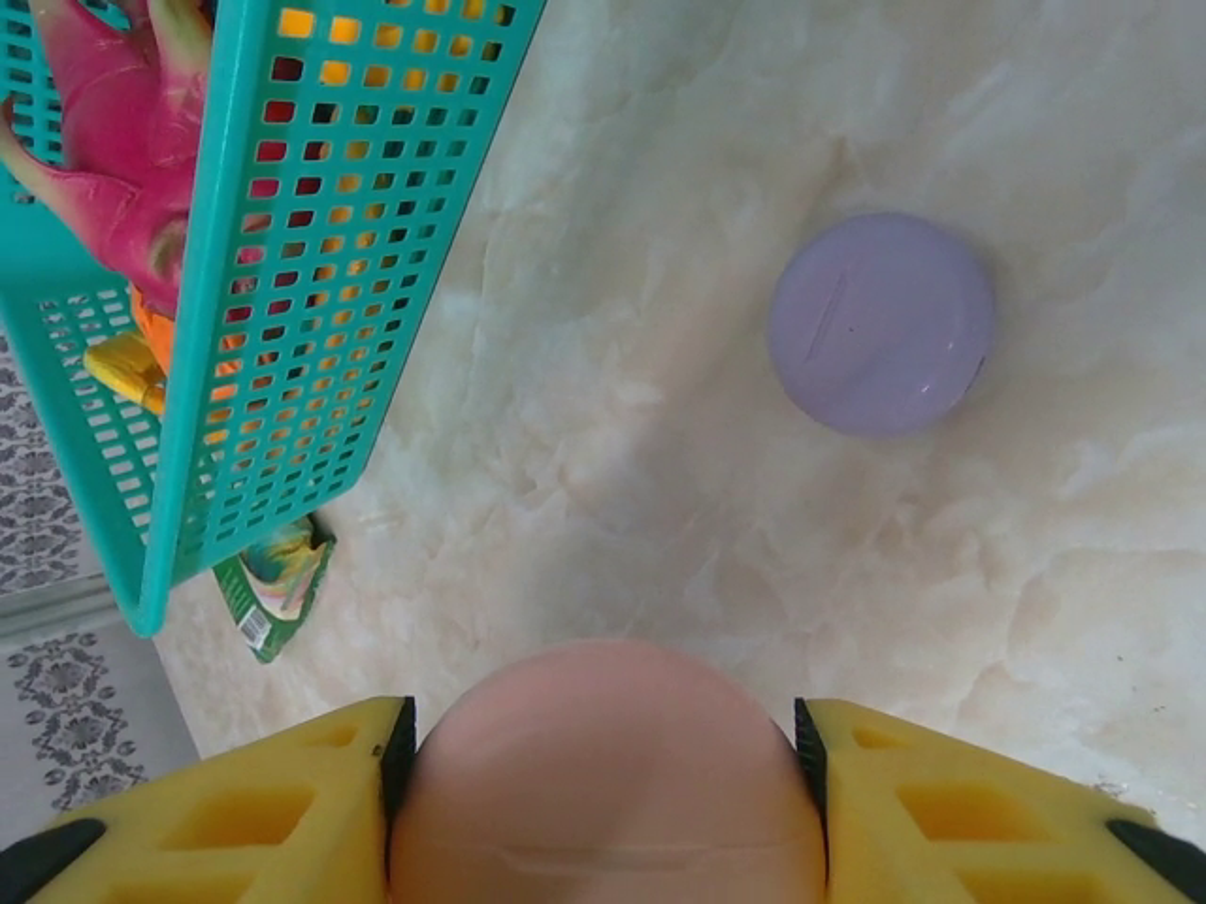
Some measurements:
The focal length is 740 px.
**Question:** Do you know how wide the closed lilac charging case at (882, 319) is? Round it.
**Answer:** Approx. 2 inches.

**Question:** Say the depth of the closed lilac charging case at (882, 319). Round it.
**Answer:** Approx. 6 inches.

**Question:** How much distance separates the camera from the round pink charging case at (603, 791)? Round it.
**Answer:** Approx. 3 inches.

